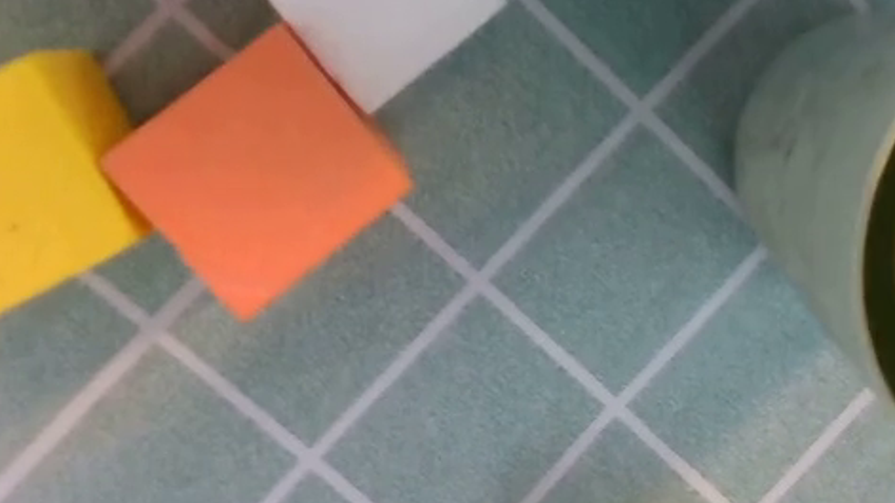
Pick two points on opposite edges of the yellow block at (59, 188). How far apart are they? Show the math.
Actual size ≈ 3.9 cm
Endpoints: (59, 52), (59, 281)
Size in the image = 281 - 52 = 229 px
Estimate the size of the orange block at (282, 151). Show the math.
Actual size ≈ 3.6 cm
Endpoints: (173, 240), (345, 102)
Size in the image = sqrt((345 - 173)^2 + (240 - 102)^2) = 221 px
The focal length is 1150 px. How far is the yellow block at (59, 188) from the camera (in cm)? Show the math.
Depth = focal length * actual size / size in the image = 1150 * 3.9 / 229 = 19.6 cm
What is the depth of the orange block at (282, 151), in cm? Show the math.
Depth = focal length * actual size / size in the image = 1150 * 3.6 / 221 = 18.7 cm
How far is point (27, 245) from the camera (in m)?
0.191
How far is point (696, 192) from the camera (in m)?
0.252
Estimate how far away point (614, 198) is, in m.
0.248
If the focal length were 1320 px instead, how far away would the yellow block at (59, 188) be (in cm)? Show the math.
Depth = focal length * actual size / size in the image = 1320 * 3.9 / 229 = 22.5 cm
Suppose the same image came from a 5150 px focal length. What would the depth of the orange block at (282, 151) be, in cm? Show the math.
Depth = focal length * actual size / size in the image = 5150 * 3.6 / 221 = 83.9 cm
